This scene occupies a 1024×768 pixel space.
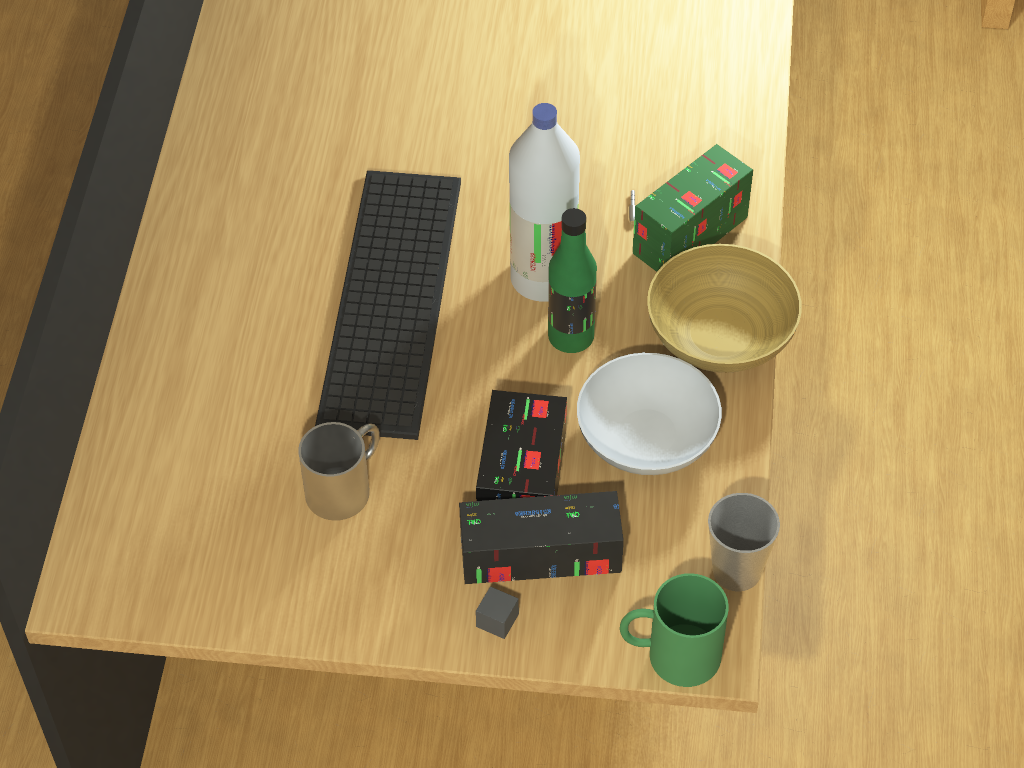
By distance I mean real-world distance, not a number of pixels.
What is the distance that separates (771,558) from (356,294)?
0.931 m

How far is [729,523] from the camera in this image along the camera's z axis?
255.3 centimetres

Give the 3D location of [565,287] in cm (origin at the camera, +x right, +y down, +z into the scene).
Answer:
(6.6, -12.0, 267.3)

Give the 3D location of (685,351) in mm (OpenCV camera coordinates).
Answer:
(223, -42, 2766)

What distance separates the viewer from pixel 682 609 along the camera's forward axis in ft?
8.217

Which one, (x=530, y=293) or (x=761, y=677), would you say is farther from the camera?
(x=761, y=677)

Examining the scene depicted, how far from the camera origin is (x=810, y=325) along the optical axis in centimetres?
367.7

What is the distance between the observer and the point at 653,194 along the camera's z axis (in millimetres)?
2811

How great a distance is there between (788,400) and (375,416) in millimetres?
1085

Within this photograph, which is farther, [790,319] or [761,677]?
[761,677]

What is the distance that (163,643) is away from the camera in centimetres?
252.7

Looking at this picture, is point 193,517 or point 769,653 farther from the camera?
point 769,653

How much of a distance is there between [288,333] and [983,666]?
1.222 meters

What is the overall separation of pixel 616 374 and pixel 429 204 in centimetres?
38.6

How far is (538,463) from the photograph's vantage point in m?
2.591

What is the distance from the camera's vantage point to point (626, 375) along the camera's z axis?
2723 millimetres

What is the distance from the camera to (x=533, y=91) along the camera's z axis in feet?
10.033
